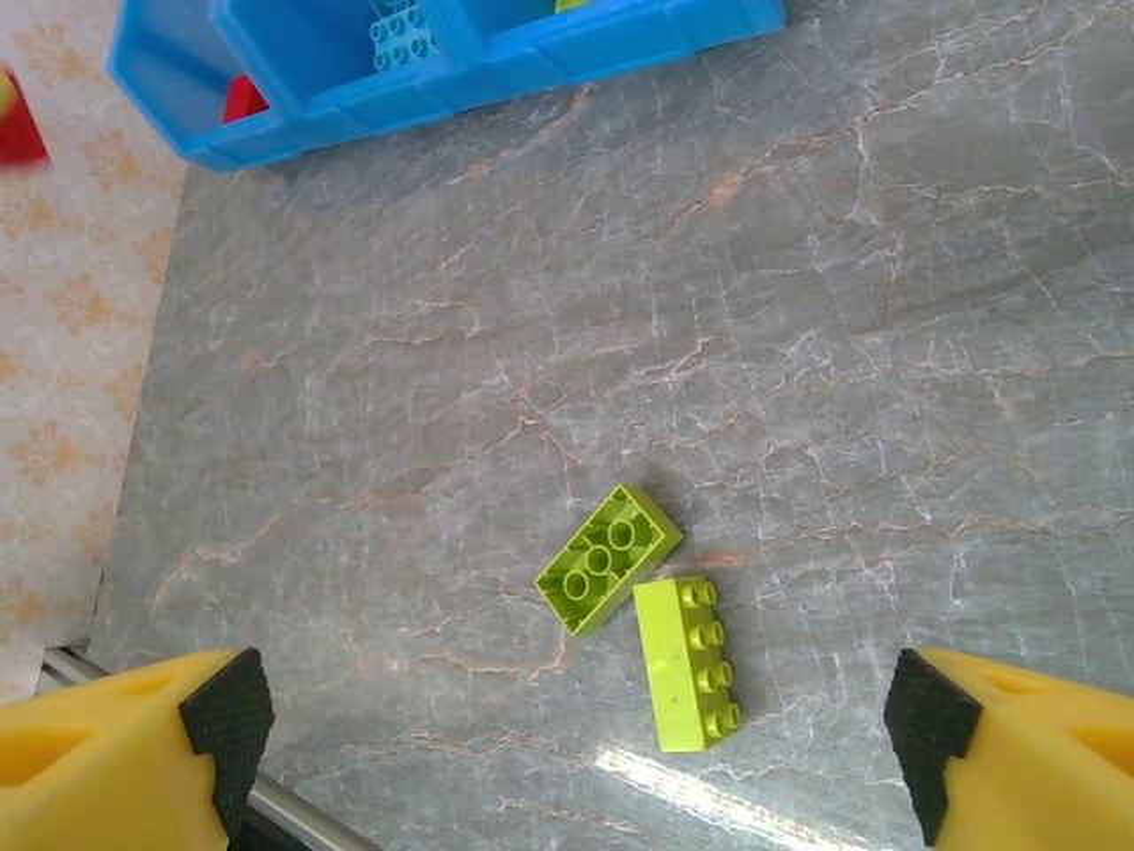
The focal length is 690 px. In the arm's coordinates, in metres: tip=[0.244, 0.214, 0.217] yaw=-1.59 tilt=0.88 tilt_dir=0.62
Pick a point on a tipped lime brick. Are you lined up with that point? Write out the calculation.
Tipped lime brick: pixel (688, 665)
Going straight down, the gripper lands at: (893, 610)
Gap right in the picture ≈ -0.068 m
Gap up in the picture ≈ -0.021 m
Picture right, in the arm's axes = (cos(yaw), sin(yaw)) = (cos(-1.59), sin(-1.59)) = (-0.019, -1.000)
Picture up, in the arm's axes = (-sin(yaw), cos(yaw)) = (1.000, -0.019)
Move = gap right × picture right + gap up × picture up = -0.068 × (-0.019, -1.000) + (-0.021) × (1.000, -0.019) = (-0.020, 0.068) m
New position = tip + move = (0.244, 0.214) + (-0.020, 0.068) = (0.224, 0.282) m
Length of the move = √((-0.020)² + 0.068²) = 0.071 m
Lined up (within 0.02 m)? 0.071 ≥ 0.02, so no
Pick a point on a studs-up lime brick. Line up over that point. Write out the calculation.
Studs-up lime brick: pixel (610, 559)
Going straight down, the gripper lands at: (893, 610)
Gap right in the picture ≈ -0.107 m
Gap up in the picture ≈ 0.019 m
Picture right, in the arm's axes = (cos(yaw), sin(yaw)) = (cos(-1.59), sin(-1.59)) = (-0.019, -1.000)
Picture up, in the arm's axes = (-sin(yaw), cos(yaw)) = (1.000, -0.019)
Move = gap right × picture right + gap up × picture up = -0.107 × (-0.019, -1.000) + 0.019 × (1.000, -0.019) = (0.021, 0.107) m
New position = tip + move = (0.244, 0.214) + (0.021, 0.107) = (0.265, 0.321) m
Length of the move = √(0.021² + 0.107²) = 0.109 m
Lined up before moving (within 0.02 m)? 0.109 ≥ 0.02, so no
